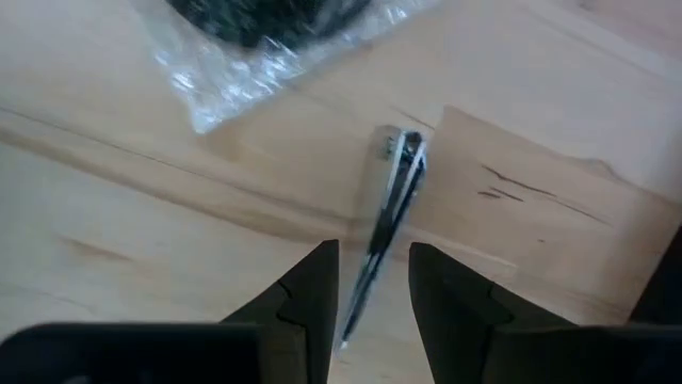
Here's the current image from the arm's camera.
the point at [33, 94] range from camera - 0.107 m
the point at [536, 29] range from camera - 0.117 m
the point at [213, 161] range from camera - 0.116 m
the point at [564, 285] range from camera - 0.136 m
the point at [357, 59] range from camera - 0.113 m
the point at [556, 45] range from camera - 0.118 m
